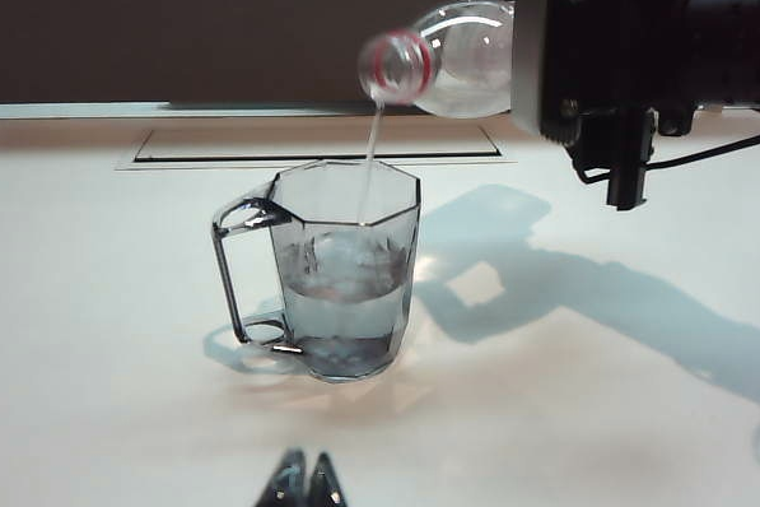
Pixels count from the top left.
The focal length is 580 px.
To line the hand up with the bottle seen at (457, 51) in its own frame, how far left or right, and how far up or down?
5.0cm to the right and 2.6cm up
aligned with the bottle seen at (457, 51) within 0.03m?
no
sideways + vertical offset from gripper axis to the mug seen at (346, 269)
0.2cm to the left and 6.7cm down
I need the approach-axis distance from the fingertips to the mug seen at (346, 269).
17.3cm
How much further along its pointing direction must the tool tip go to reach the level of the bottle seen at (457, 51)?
21.9cm
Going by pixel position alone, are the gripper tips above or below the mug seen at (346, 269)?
below
